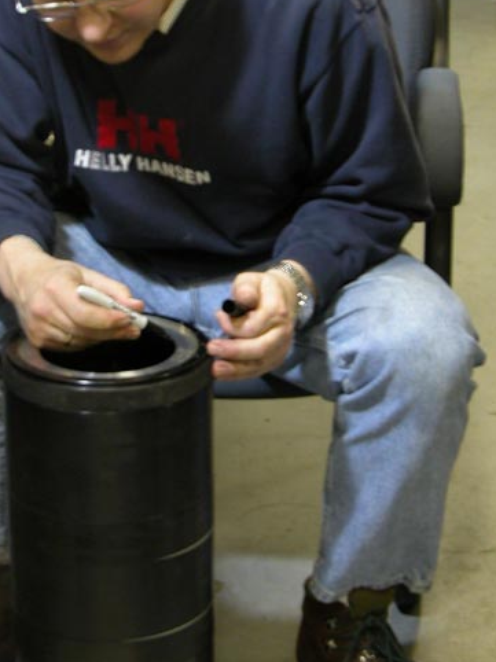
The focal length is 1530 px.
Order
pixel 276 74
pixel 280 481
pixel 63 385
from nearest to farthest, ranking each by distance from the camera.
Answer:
pixel 63 385 < pixel 276 74 < pixel 280 481

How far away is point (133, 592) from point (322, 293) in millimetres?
381

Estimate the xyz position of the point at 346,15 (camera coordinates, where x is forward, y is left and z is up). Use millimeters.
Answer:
(1621, -105, 334)

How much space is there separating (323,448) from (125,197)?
0.82m

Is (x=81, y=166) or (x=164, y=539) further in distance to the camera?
(x=81, y=166)

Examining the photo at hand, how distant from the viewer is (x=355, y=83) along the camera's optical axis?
1631 millimetres

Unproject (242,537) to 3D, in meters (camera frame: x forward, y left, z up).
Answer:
(2.15, 0.01, -0.29)

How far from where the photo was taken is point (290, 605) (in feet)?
6.59

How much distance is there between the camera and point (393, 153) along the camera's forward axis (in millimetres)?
1659

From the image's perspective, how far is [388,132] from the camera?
1651 millimetres

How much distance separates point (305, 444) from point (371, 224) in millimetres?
792

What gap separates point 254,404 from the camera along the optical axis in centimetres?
251

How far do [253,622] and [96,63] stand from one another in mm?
755

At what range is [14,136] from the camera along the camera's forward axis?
67.0 inches

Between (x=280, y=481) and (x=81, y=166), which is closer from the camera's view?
(x=81, y=166)

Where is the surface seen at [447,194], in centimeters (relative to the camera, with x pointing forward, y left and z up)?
(182, -24, 16)

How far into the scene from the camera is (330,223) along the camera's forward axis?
5.43 feet

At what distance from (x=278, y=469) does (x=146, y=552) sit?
3.02 ft

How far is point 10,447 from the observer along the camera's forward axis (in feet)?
4.78

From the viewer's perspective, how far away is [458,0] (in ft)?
16.6

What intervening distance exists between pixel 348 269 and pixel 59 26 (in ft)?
1.30

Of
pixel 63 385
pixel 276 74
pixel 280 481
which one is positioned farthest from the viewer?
pixel 280 481

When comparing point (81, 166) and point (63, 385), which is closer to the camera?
point (63, 385)
